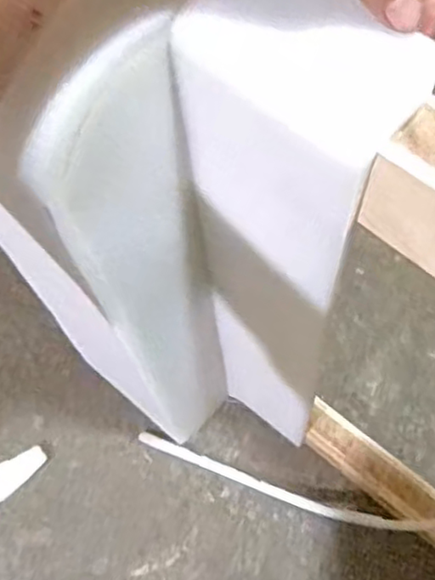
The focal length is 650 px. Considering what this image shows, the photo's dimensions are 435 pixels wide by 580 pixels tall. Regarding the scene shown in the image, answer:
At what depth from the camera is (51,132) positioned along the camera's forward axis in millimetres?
276

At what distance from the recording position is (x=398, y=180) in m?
0.258

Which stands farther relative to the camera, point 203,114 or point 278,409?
point 278,409

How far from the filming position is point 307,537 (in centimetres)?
70.2

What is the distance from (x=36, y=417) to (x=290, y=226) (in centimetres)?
54.1

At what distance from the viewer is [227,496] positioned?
733 millimetres

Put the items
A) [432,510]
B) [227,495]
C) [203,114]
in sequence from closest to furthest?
[203,114] → [432,510] → [227,495]

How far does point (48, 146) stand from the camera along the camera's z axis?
0.918ft

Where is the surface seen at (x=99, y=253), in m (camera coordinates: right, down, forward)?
(-0.061, -0.019, 0.357)

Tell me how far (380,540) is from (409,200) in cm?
52.8

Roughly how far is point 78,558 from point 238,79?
23.35 inches

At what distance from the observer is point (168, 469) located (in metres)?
0.750

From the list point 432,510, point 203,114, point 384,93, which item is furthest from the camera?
point 432,510

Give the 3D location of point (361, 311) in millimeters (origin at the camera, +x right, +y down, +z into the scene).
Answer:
(182, 27, 803)

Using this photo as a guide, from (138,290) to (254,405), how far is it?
34.6 centimetres

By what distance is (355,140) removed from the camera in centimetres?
25.7

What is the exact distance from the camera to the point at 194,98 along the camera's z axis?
0.309 m

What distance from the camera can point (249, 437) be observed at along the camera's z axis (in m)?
0.762

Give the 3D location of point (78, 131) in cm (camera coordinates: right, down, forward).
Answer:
(-5.7, -6.6, 28.1)

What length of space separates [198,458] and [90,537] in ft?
0.451

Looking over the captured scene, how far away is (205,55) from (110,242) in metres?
0.117

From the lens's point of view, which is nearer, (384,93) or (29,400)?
(384,93)
